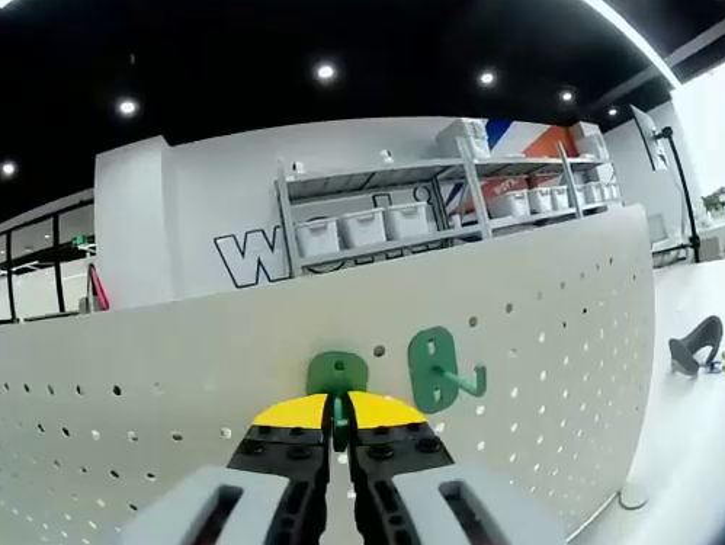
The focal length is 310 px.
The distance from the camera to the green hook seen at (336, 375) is 0.124 m.
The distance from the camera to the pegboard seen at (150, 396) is 0.108 m.
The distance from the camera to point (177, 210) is 2.250 m.
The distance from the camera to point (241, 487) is 0.052 m.
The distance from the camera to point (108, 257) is 1.832 m.
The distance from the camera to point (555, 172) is 3.172 m.
